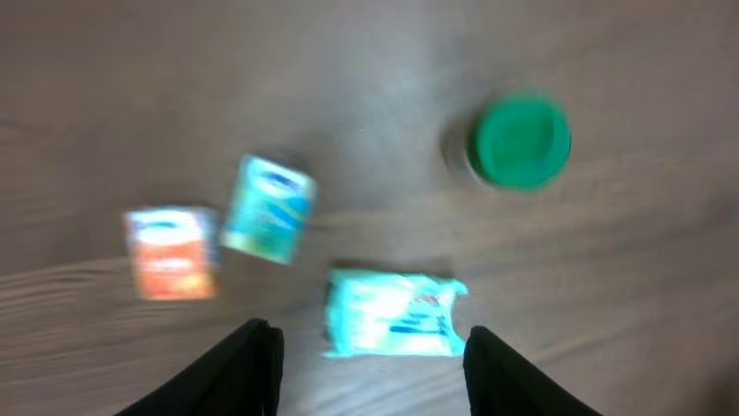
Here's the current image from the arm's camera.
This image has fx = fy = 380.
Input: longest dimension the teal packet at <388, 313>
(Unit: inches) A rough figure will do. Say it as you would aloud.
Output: four inches
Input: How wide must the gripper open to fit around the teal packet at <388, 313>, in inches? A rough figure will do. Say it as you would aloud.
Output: three inches
